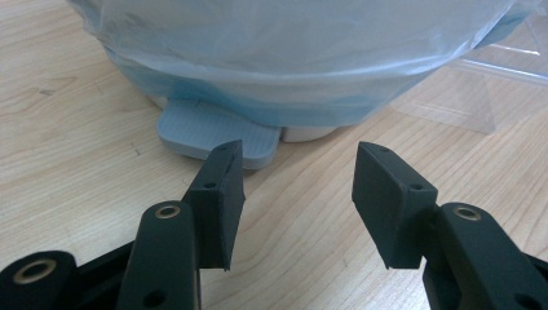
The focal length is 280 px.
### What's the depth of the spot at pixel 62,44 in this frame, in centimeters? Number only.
22.7

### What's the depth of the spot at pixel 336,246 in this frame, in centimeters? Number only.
15.7

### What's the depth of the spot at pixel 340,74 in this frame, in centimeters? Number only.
11.5

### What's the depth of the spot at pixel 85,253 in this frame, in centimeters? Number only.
14.5

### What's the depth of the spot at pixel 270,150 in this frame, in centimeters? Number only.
15.2

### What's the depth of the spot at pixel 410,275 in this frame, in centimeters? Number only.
15.1

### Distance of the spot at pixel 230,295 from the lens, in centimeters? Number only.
14.0

